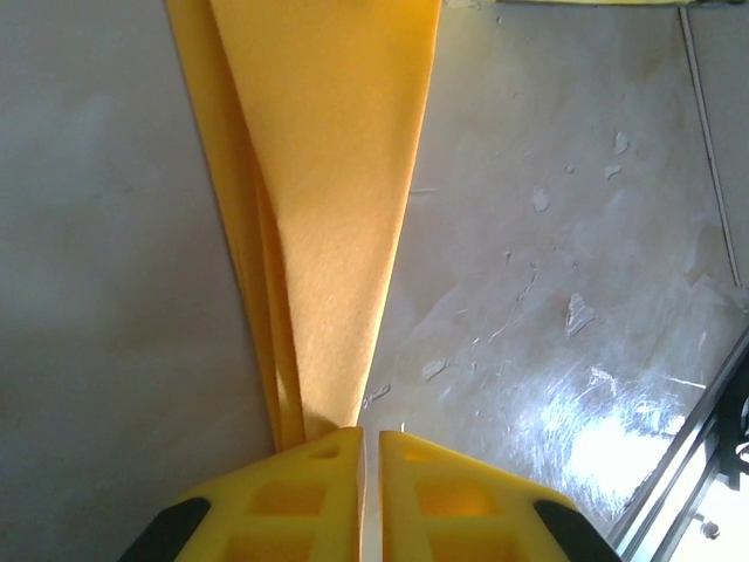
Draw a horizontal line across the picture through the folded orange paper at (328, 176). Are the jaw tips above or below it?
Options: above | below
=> below
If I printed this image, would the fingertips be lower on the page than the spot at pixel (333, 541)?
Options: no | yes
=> no
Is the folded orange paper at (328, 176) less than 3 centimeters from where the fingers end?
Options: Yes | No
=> No
